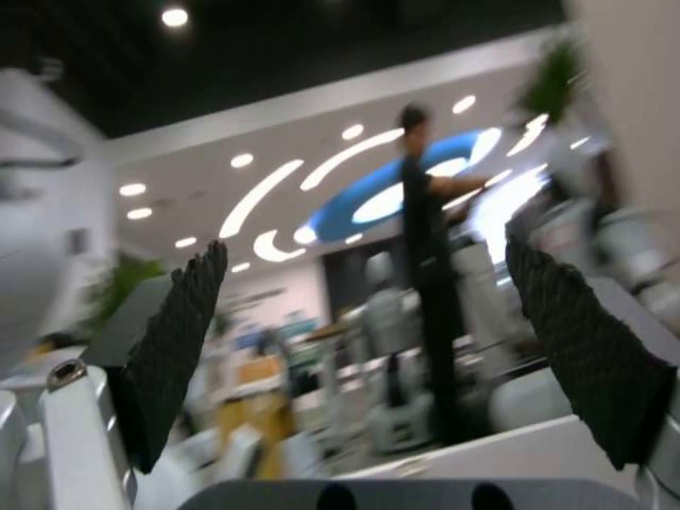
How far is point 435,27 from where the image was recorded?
3892mm

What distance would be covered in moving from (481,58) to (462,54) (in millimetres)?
244

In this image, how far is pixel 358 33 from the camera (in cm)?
373.3

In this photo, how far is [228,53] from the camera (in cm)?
381.5

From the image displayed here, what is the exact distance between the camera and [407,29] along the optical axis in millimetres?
3796

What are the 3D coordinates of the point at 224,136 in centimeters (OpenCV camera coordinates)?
(-140.2, -108.7, 416.8)

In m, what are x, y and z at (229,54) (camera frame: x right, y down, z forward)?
(-1.231, -1.682, 3.814)

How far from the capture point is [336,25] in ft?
12.111

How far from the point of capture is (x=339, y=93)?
4.041 m

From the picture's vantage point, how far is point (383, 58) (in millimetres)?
3949

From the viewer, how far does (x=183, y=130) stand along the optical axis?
4.163 m

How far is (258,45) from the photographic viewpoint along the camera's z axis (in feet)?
12.333

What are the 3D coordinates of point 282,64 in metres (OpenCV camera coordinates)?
(-0.656, -1.615, 3.861)
